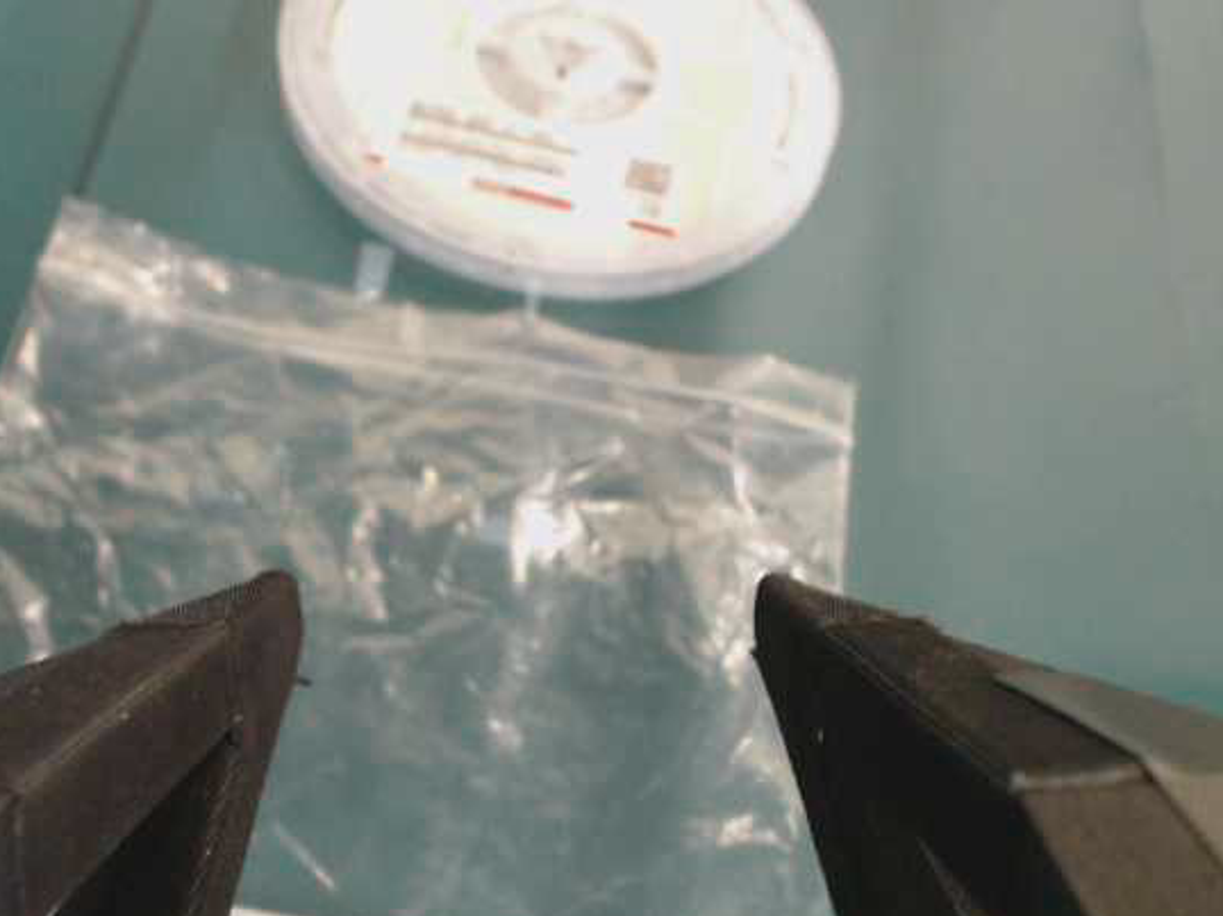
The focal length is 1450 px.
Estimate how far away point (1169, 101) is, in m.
0.50
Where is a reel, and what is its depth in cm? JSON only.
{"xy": [560, 123], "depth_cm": 43.6}
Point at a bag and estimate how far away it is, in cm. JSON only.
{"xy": [428, 614], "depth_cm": 35.5}
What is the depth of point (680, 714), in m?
0.35
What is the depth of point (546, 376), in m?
0.40
